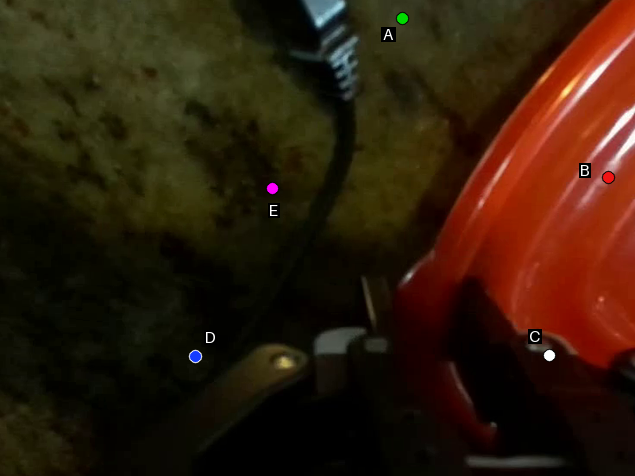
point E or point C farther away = point E
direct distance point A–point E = 57 millimeters
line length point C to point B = 70 millimeters
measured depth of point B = 172 millimeters
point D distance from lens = 194 millimeters
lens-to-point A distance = 170 millimeters
